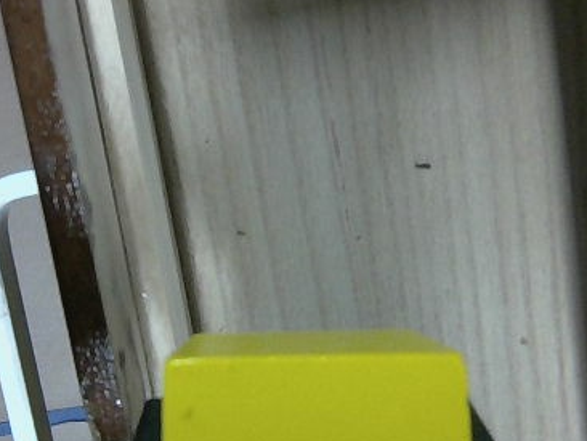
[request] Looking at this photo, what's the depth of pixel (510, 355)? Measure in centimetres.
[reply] 27.0cm.
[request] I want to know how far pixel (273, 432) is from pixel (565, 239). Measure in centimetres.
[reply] 16.4cm.
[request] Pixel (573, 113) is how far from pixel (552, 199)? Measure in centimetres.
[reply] 3.0cm.
